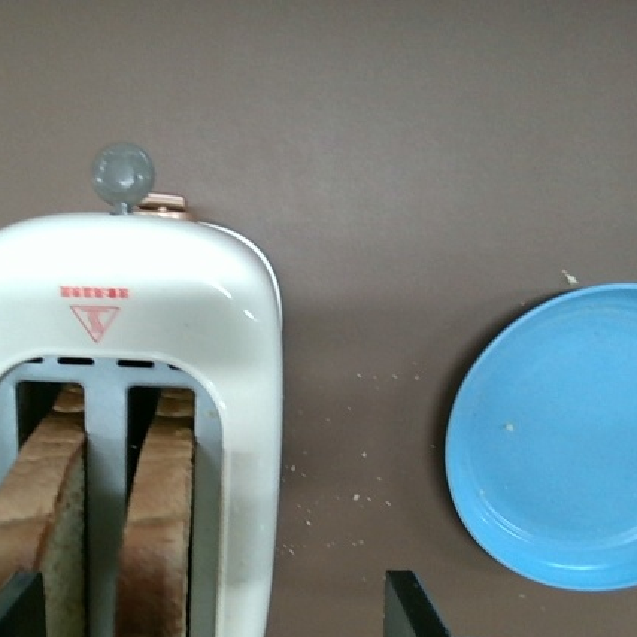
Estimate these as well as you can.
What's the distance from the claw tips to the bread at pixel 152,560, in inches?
About 0.8 in straight-line.
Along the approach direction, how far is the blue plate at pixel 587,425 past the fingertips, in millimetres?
205 mm more.
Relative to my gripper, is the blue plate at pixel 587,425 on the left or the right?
That's right.
